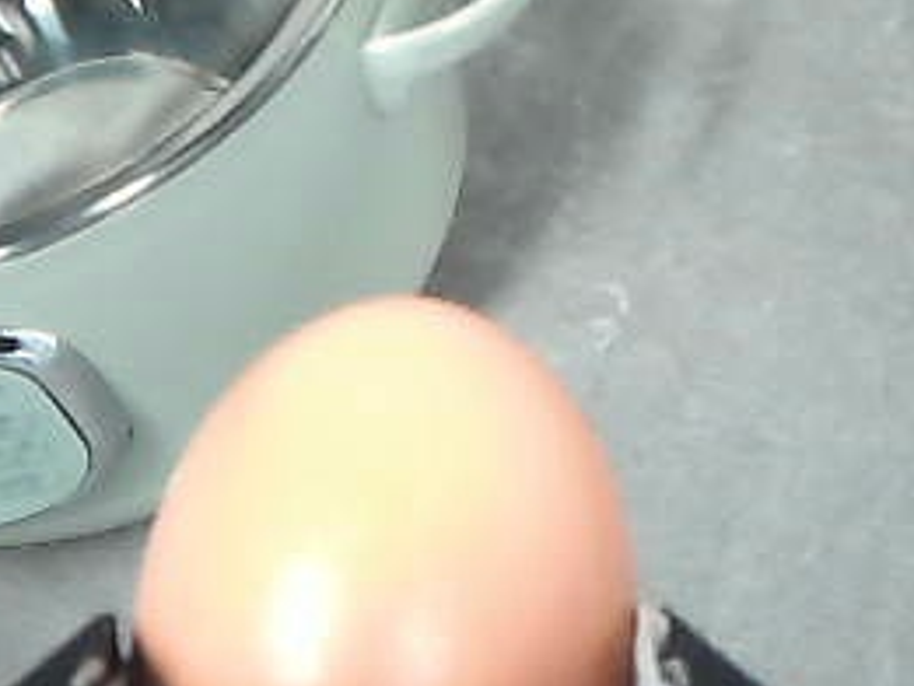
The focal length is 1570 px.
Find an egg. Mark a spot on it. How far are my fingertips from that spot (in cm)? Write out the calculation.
Where the fingertips would meet: pixel (383, 656), depth ≈ 13.4 cm
Egg: pixel (383, 617), depth ≈ 11.1 cm
Ahead = object depth - fingertip depth = 11.1 - 13.4 = -2.3 cm
Right of the fingertips ≈ 0.0 cm
Down from the fingertips ≈ -0.7 cm
Straight-line distance = √(ahead² + right² + down²) = √((-2.3)² + 0.0² + (-0.7)²) = 2.4 cm
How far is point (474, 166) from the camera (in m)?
0.49
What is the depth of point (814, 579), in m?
0.40
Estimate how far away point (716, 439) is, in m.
0.43
